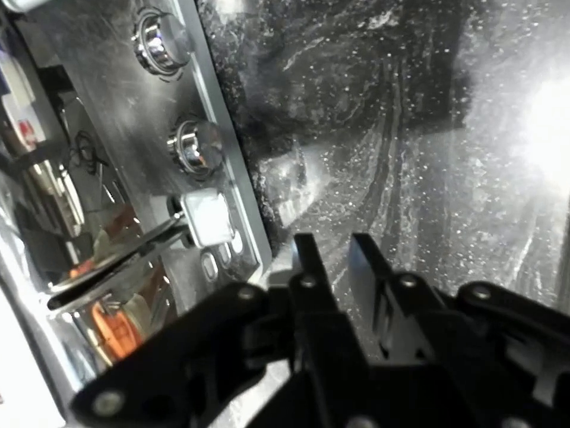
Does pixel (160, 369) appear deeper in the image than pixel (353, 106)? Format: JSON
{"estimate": false}
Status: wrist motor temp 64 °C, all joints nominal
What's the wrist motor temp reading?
64 °C
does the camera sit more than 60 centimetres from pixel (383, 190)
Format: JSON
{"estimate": false}
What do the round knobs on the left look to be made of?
Shiny metal, maybe chrome
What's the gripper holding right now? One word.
Nothing
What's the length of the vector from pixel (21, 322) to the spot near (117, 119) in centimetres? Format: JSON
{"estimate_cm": 10.2}
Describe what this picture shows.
A black gripper is over a dark, speckled, glossy surface, next to a shiny metallic panel with round knobs and a lever.
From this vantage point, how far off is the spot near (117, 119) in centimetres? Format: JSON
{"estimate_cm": 20.9}
